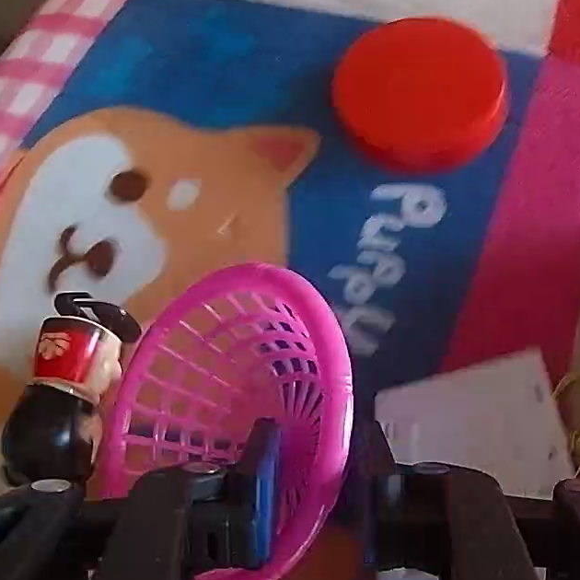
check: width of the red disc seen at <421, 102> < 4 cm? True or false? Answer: false
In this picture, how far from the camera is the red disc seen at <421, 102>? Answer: 24.0 cm.
